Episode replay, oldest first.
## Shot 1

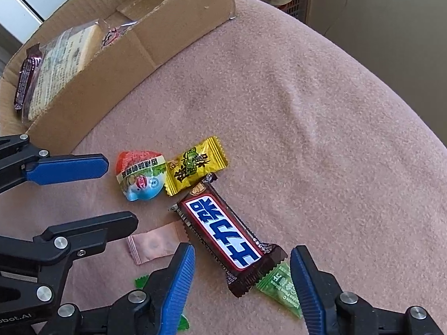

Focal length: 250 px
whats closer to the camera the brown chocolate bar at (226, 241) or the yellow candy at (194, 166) brown chocolate bar
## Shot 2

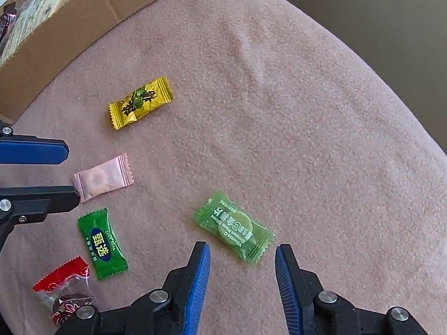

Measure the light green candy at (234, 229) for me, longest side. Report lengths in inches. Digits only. 1.9
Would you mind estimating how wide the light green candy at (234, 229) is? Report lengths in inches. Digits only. 0.9
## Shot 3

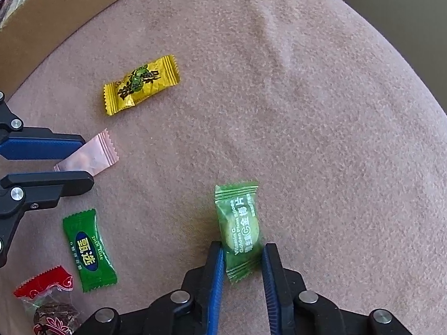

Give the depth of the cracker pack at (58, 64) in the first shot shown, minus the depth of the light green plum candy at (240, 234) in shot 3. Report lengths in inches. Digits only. 2.3
